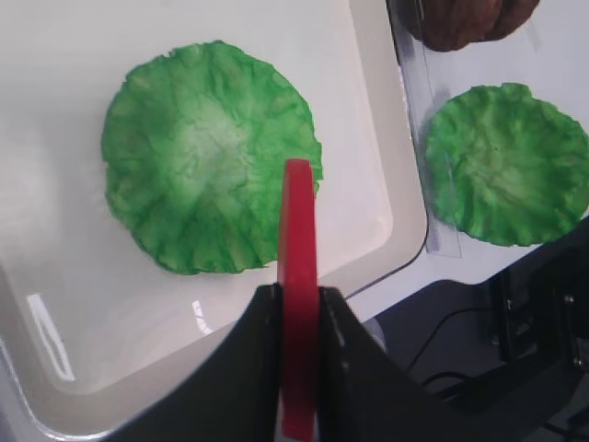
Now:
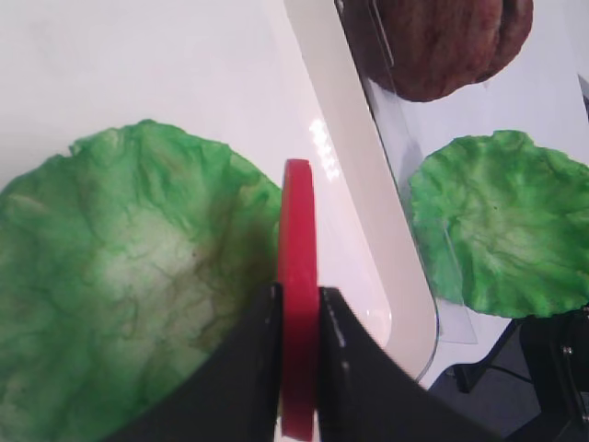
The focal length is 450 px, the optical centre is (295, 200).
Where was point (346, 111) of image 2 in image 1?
[377, 52]
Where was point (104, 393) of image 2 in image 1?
[173, 206]
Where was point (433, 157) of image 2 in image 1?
[453, 101]
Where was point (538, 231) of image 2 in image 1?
[528, 172]
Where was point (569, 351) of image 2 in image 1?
[570, 299]
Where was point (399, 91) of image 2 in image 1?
[425, 41]
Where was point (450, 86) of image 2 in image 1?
[461, 40]
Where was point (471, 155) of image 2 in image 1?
[483, 102]
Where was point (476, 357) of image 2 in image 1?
[472, 280]
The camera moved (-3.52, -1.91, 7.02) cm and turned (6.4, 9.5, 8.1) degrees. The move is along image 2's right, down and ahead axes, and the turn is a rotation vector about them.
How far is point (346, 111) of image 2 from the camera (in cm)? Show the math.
Match in image 1: (377, 52)
Lens distortion: small
Corrected for the turn = (377, 52) rotated by (-6.4, -9.5, -8.1) degrees = (283, 103)
Parallax in x = 283 − 346 = -63 px
Pixels from centre = 283 − 295 = -12 px
Depth = (focal length × move right − pixels from centre × move ahead) ÷ parallax = (450 × (-3.52) − (-12) × 7.02) ÷ (-63) = (-1584 − (-84.24)) ÷ (-63) = -1499.76 ÷ (-63) = 23.8 cm
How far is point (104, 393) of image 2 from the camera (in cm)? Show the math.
Match in image 1: (173, 206)
Lens distortion: small
Corrected for the turn = (173, 206) rotated by (-6.4, -9.5, -8.1) degrees = (93, 282)
Parallax in y = 282 − 393 = -111 px
Pixels from centre = 282 − 200 = 82 px
Depth = (focal length × move down − pixels from centre × move ahead) ÷ parallax = (450 × (-1.91) − 82 × 7.02) ÷ (-111) = (-859.5 − 575.64) ÷ (-111) = -1435.14 ÷ (-111) = 12.9 cm
